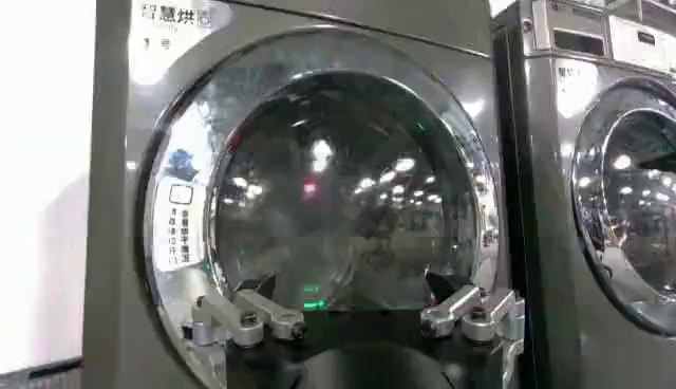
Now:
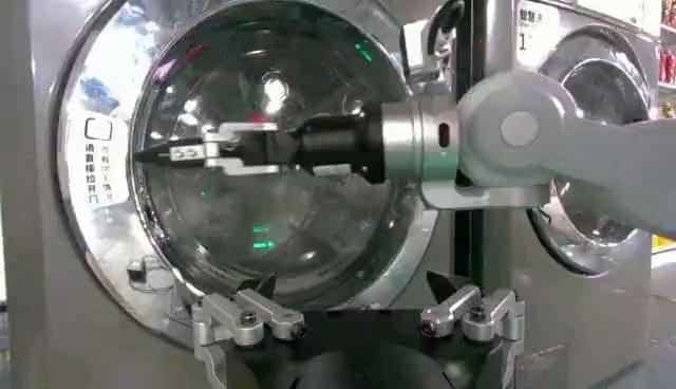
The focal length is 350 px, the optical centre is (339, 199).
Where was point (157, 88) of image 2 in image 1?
[230, 154]
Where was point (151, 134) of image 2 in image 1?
[223, 199]
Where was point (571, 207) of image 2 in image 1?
[635, 258]
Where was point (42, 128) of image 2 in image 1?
[131, 194]
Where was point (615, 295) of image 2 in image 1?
out of view
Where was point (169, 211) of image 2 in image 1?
[234, 272]
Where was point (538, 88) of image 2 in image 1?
moved
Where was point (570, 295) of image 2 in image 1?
[649, 358]
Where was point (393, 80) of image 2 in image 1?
[443, 139]
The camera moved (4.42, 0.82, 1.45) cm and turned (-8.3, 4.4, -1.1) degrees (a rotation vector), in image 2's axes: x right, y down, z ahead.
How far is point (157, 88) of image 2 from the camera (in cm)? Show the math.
Match in image 1: (230, 154)
Lens distortion: small
Without the rotation = (230, 154) rotated by (8.3, -4.4, 1.1) degrees = (197, 97)
Disparity in x = 197 − 157 = 40 px
Pixels from centre = 197 − 339 = -142 px
Depth = (focal length × move right − pixels from centre × move ahead) ÷ disparity = (350 × 4.42 − (-142) × 1.45) ÷ 40 = (1547 − (-205.9)) ÷ 40 = 1752.9 ÷ 40 = 43.8 cm
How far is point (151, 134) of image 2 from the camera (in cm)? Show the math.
Match in image 1: (223, 199)
Lens distortion: small
Without the rotation = (223, 199) rotated by (8.3, -4.4, 1.1) degrees = (191, 145)
Disparity in x = 191 − 151 = 40 px
Pixels from centre = 191 − 339 = -148 px
Depth = (focal length × move right − pixels from centre × move ahead) ÷ disparity = (350 × 4.42 − (-148) × 1.45) ÷ 40 = (1547 − (-214.6)) ÷ 40 = 1761.6 ÷ 40 = 44.0 cm
